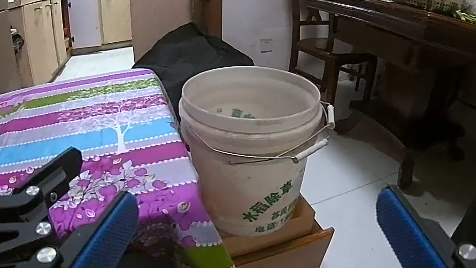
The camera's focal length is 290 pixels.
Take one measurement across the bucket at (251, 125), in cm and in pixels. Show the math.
Physical size ≈ 34.5 cm
Edge pixels: (252, 66), (267, 233)
Size in pixels = √((267 - 252)² + (233 - 66)²) = 168 px
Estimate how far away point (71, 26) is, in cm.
279.0
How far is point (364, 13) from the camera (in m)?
0.808
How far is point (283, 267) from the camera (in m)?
0.613
